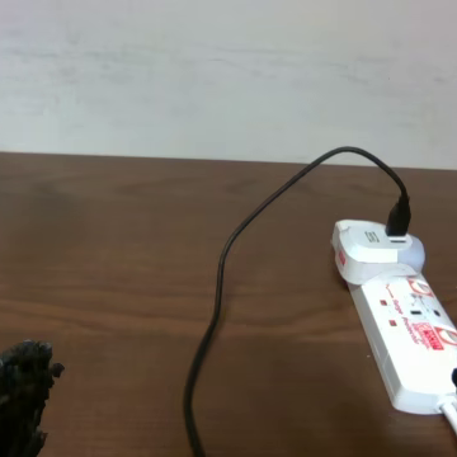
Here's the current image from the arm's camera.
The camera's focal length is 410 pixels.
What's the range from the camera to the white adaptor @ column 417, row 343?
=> Roughly 29.0 centimeters
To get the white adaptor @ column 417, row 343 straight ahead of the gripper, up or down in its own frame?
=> Down
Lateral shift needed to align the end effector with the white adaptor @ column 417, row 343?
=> Right: 12.3 centimeters
